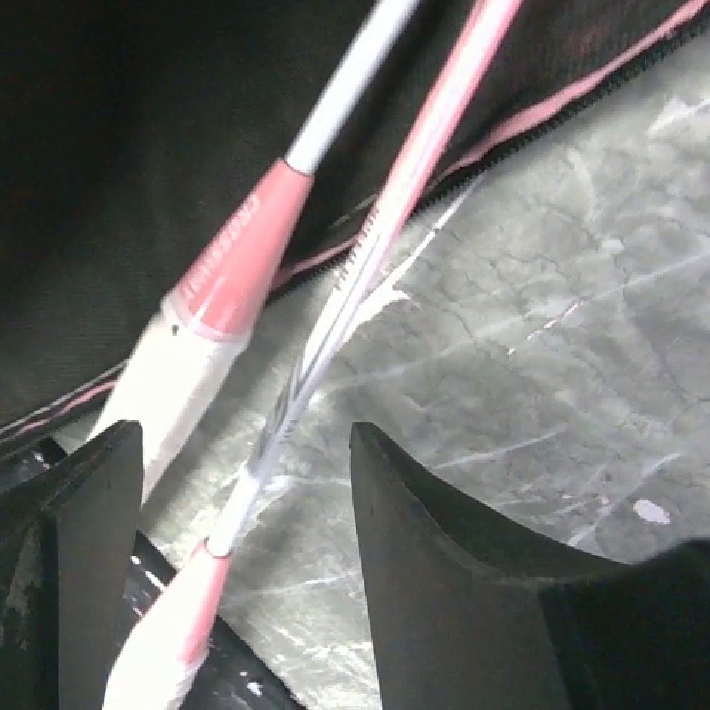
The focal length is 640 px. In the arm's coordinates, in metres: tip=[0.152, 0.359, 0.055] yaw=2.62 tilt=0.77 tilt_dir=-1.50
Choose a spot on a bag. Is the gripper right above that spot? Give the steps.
Bag: at (14, 156)
Spot straight below the gripper: (319, 382)
Gap right in the picture ≈ -0.094 m
Gap up in the picture ≈ 0.065 m
Picture right, in the arm's axes = (cos(yaw), sin(yaw)) = (cos(2.62), sin(2.62)) = (-0.867, 0.498)
Picture up, in the arm's axes = (-sin(yaw), cos(yaw)) = (-0.498, -0.867)
Move = gap right × picture right + gap up × picture up = -0.094 × (-0.867, 0.498) + 0.065 × (-0.498, -0.867) = (0.049, -0.103) m
Goal = tip + move = (0.152, 0.359) + (0.049, -0.103) = (0.201, 0.256) m
Length of the move = √(0.049² + (-0.103)²) = 0.114 m
Lined up (within 0.02 m)? 0.114 ≥ 0.02, so no
